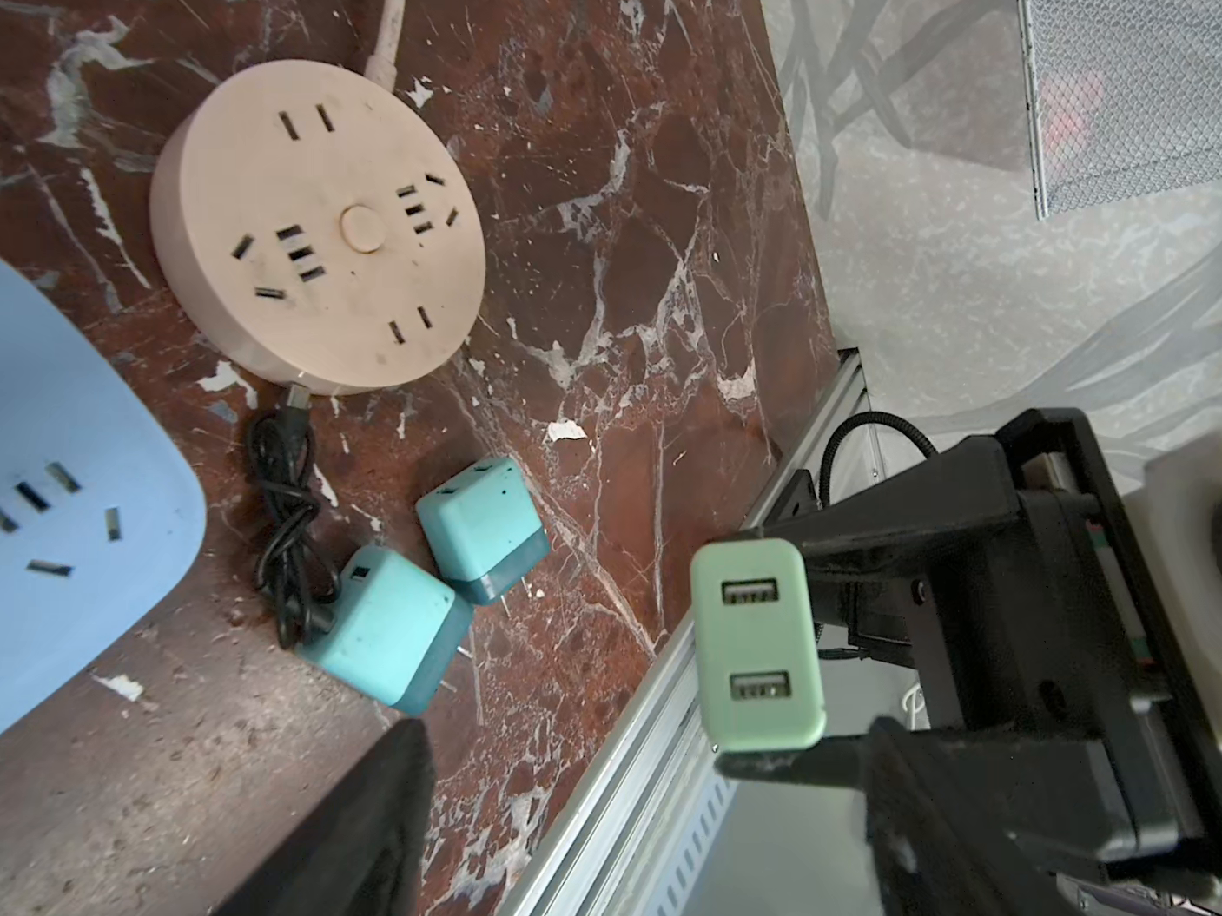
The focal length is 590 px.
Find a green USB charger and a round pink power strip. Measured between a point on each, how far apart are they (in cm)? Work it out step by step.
Green USB charger: at (754, 630), depth ≈ 12.6 cm
Round pink power strip: at (314, 218), depth ≈ 18.8 cm
Difference in the image plane ≈ 16.5 cm
Depth difference = 18.8 − 12.6 = 6.2 cm
Distance = √(difference in the image plane² + depth difference²) = √(16.5² + 6.2²) = 17.6 cm
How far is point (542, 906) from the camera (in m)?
0.282
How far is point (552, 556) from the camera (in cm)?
29.9
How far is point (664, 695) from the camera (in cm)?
36.5
